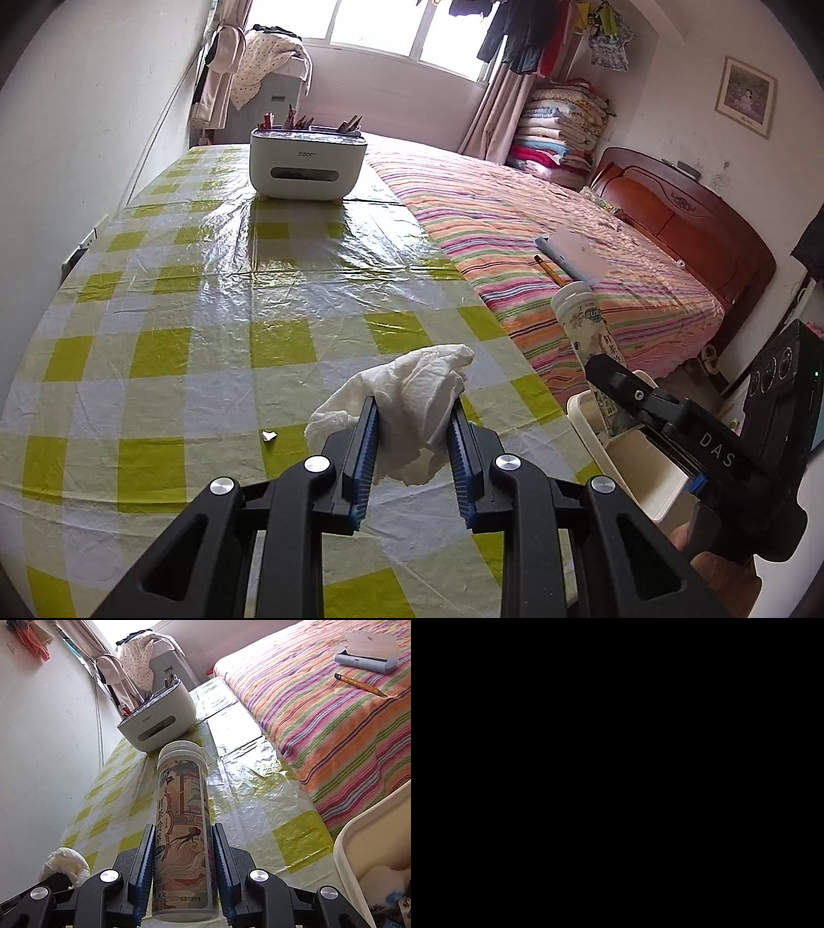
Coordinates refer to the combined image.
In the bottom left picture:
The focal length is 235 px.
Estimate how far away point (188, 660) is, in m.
2.483
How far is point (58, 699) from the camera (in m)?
1.141
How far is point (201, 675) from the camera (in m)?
2.530
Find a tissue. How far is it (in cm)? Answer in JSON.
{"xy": [65, 863], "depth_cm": 15.9}
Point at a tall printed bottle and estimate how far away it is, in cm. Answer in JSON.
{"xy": [183, 827], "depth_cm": 10.8}
